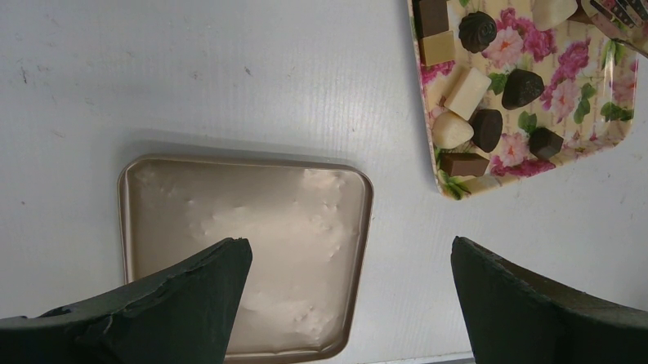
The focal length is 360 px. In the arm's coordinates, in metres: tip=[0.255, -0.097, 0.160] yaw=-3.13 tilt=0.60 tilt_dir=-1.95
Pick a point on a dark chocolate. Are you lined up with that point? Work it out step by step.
Dark chocolate: pixel (523, 86)
Spot straight below the gripper: (305, 167)
Offset right in the image ≈ 0.180 m
Offset up in the image ≈ 0.061 m
Image right, in the arm's axes = (cos(yaw), sin(yaw)) = (cos(-3.13), sin(-3.13)) = (-1.000, -0.012)
Image up, in the arm's axes = (-sin(yaw), cos(yaw)) = (0.012, -1.000)
Move = offset right × image right + offset up × image up = 0.180 × (-1.000, -0.012) + 0.061 × (0.012, -1.000) = (-0.179, -0.063) m
New position = tip + move = (0.255, -0.097) + (-0.179, -0.063) = (0.076, -0.160) m
Length of the move = √((-0.179)² + (-0.063)²) = 0.190 m
Lined up (within 0.02 m)? 0.190 ≥ 0.02, so no
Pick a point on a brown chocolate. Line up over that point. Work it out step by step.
Brown chocolate: pixel (460, 165)
Spot straight below the gripper: (305, 167)
Offset right in the image ≈ 0.126 m
Offset up in the image ≈ -0.001 m
Image right, in the arm's axes = (cos(yaw), sin(yaw)) = (cos(-3.13), sin(-3.13)) = (-1.000, -0.012)
Image up, in the arm's axes = (-sin(yaw), cos(yaw)) = (0.012, -1.000)
Move = offset right × image right + offset up × image up = 0.126 × (-1.000, -0.012) + (-0.001) × (0.012, -1.000) = (-0.126, -0.001) m
New position = tip + move = (0.255, -0.097) + (-0.126, -0.001) = (0.129, -0.098) m
Length of the move = √((-0.126)² + (-0.001)²) = 0.126 m
Lined up to begin with (within 0.02 m)? 0.126 ≥ 0.02, so no
